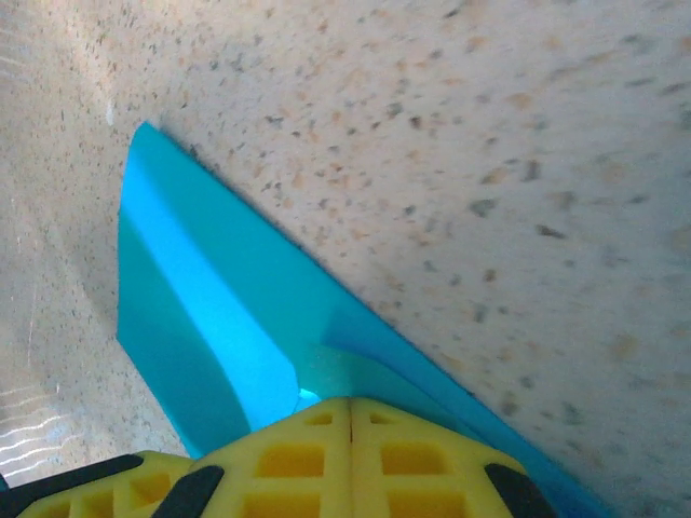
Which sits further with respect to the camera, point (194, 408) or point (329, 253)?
point (194, 408)

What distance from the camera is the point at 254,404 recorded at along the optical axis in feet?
0.40

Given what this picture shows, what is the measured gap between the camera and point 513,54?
6.7 cm

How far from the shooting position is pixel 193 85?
0.13m

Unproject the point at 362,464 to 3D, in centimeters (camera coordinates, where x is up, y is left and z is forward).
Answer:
(-3.1, -0.2, 6.5)

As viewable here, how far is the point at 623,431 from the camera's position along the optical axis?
6.1 centimetres

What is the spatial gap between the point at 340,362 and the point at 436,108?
5.7 cm

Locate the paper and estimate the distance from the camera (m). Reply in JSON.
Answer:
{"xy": [206, 291], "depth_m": 0.132}

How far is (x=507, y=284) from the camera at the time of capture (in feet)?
0.23

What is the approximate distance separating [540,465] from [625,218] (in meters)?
0.04

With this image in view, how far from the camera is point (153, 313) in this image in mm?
160

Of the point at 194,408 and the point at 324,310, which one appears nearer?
the point at 324,310

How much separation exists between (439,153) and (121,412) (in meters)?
0.19

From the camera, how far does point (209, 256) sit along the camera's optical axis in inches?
5.09

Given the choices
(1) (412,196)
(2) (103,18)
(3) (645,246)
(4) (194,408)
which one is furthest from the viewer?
(2) (103,18)

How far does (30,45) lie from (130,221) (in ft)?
0.57

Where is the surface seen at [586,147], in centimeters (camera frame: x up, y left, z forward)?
(1.7, -3.5, 6.2)

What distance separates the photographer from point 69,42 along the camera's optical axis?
0.668 feet
